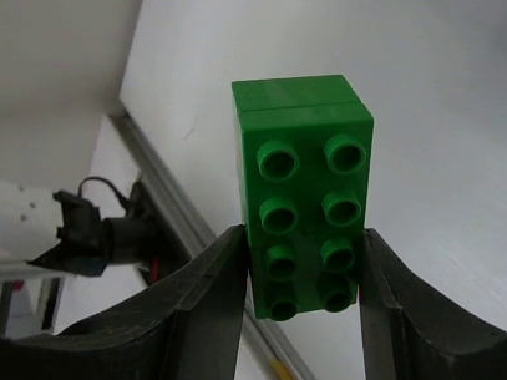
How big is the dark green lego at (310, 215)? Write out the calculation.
Physical span ≈ 6.6 cm
Edges: (301, 77), (317, 310)
Span in pixels = √((317 − 301)² + (310 − 77)²) = 234 px
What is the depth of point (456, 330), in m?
0.07
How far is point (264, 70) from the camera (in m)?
0.49
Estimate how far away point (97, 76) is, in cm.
78.5
